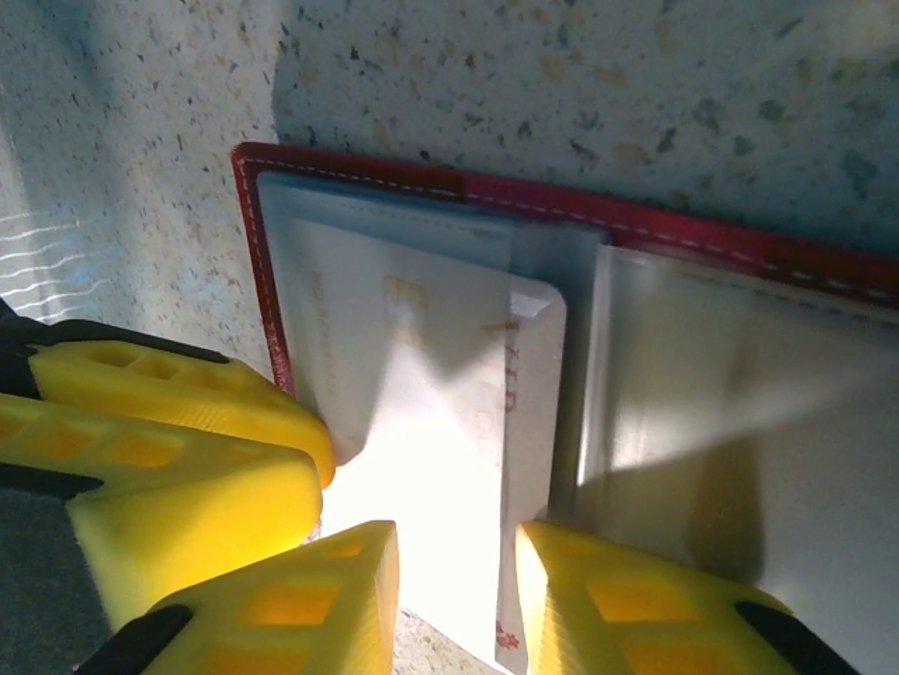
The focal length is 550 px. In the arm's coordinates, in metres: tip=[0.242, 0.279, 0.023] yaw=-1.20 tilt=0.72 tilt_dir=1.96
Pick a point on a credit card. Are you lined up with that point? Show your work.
Credit card: pixel (464, 408)
Where the gripper would land if it went straight down: (486, 523)
Error right in the picture: about -0.004 m
Error up in the picture: about 0.022 m
Picture right, in the arm's axes = (cos(yaw), sin(yaw)) = (cos(-1.20), sin(-1.20)) = (0.362, -0.932)
Picture up, in the arm's axes = (-sin(yaw), cos(yaw)) = (0.932, 0.362)
Move = error right * picture right + error up * picture up = -0.004 * (0.362, -0.932) + 0.022 * (0.932, 0.362) = (0.019, 0.012) m
Goal = tip + move = (0.242, 0.279) + (0.019, 0.012) = (0.261, 0.291) m
Length of the move = sqrt(0.019^2 + 0.012^2) = 0.022 m
Lined up (within 0.02 m)? 0.022 >= 0.02, so no
